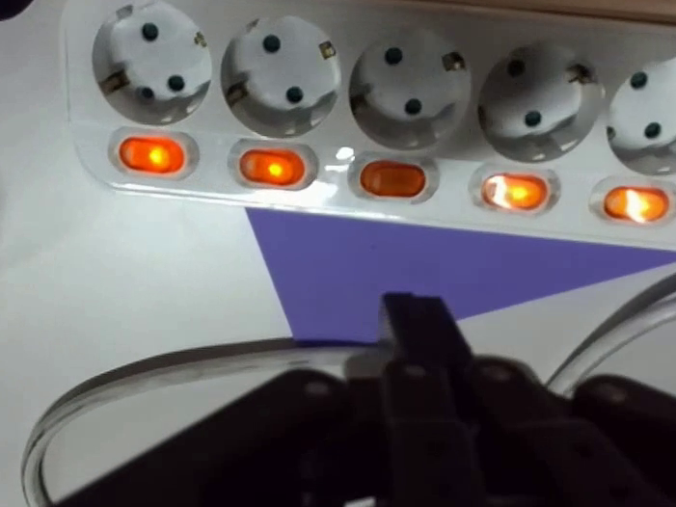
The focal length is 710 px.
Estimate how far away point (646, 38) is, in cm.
22.5
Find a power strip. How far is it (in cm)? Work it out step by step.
Position in the image: (575, 128)
Opposite edges: (473, 228), (496, 11)
Size in the image = sqrt((496 - 473)^2 + (228 - 11)^2) = 218 px
Actual size: about 7.2 cm
Depth = focal length * actual size / size in the image = 710 * 7.2 / 218 = 23.4 cm
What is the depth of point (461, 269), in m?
0.294
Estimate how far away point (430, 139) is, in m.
0.240
